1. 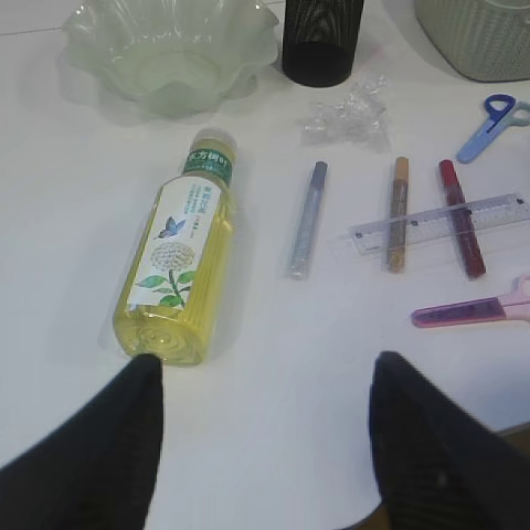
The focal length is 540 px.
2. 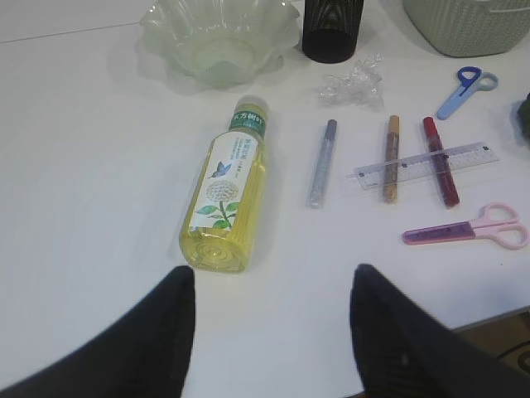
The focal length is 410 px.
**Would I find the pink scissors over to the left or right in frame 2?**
right

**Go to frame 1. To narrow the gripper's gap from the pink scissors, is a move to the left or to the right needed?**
right

